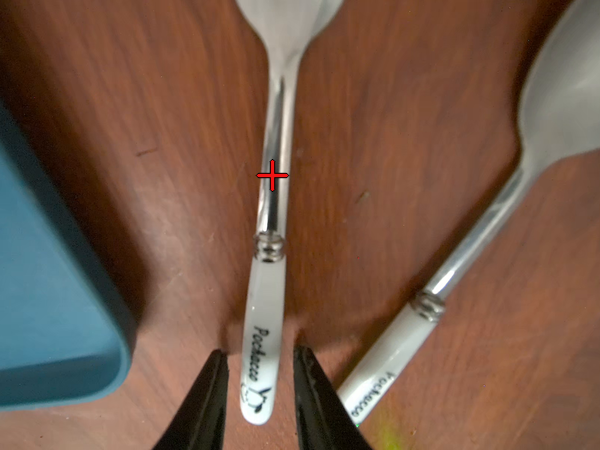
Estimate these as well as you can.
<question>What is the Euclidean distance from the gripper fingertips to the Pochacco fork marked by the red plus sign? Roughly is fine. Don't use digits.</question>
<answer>Seven centimetres</answer>
